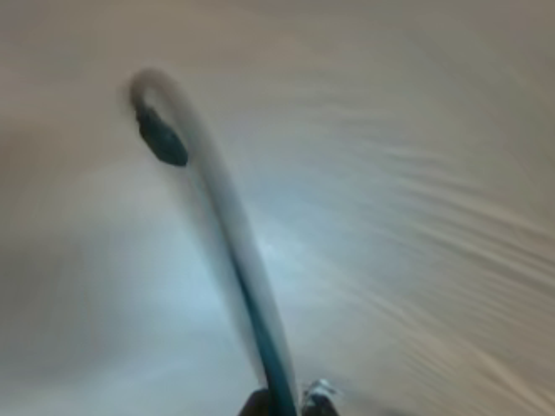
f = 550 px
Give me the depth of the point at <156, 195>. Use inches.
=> 14
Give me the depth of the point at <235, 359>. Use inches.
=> 14
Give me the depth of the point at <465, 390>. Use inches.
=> 17
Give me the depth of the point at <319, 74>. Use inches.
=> 16
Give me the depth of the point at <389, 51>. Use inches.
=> 17
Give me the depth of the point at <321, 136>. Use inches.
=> 16
